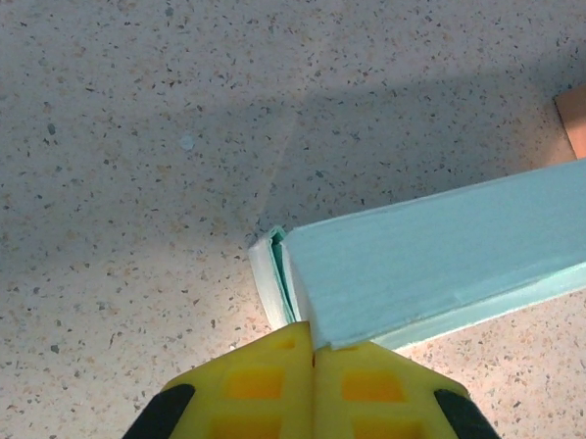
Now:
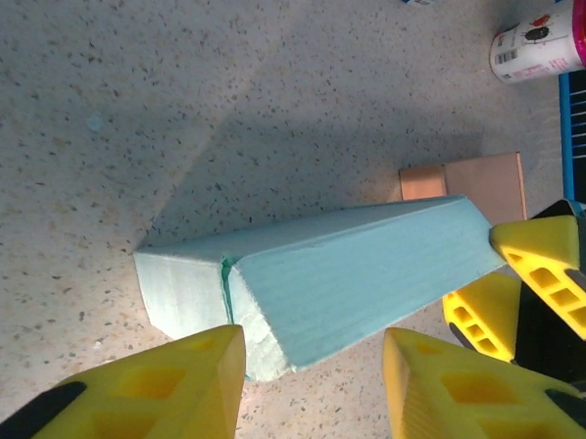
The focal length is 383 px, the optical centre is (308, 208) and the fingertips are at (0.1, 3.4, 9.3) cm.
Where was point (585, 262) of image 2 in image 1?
out of view
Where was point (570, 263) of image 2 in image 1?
out of view
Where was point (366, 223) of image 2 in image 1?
[478, 182]
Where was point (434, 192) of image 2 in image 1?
out of view
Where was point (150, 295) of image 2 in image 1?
[263, 296]
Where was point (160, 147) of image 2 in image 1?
[251, 148]
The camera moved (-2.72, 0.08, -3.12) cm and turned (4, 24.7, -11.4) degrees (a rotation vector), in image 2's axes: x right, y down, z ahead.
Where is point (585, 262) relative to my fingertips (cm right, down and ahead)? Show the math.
Same point in image 1: out of view, so can't triangulate
Estimated depth ≈ 17.0 cm
Right of the camera ≈ 12.5 cm
Down from the camera ≈ 2.4 cm
From the fingertips = (right, down, depth) - fingertips = (12.5, 2.4, 17.0) - (0.1, 3.4, 9.3) = (12.4, -1.0, 7.7) cm
Is that point where the fingertips would close? no
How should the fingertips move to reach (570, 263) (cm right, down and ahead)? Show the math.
Same point in image 1: out of view, so can't triangulate
Estimated depth ≈ 16.8 cm
Right of the camera ≈ 11.7 cm
Down from the camera ≈ 2.4 cm
From the fingertips = (right, down, depth) - fingertips = (11.7, 2.4, 16.8) - (0.1, 3.4, 9.3) = (11.6, -1.0, 7.5) cm
Is that point where the fingertips would close? no
